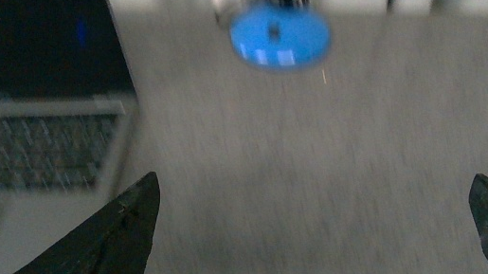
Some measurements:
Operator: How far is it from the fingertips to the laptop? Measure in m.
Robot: 0.411
